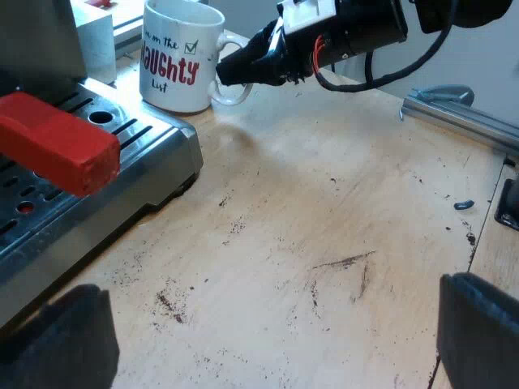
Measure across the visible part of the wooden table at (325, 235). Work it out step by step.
Physical span ≈ 32.0 cm
Opposite edges: (124, 235), (478, 235)
Span in pixels = 478 − 124 = 354 px
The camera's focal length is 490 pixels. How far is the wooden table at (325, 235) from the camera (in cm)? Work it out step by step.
Distance = focal length × physical span / span in pixels = 490 × 32.0 / 354 = 44.3 cm
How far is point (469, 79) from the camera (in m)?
0.719
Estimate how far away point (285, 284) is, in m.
0.382
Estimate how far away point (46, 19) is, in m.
0.398
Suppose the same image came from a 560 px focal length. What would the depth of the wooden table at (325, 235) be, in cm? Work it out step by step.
Distance = focal length × physical span / span in pixels = 560 × 32.0 / 354 = 50.6 cm
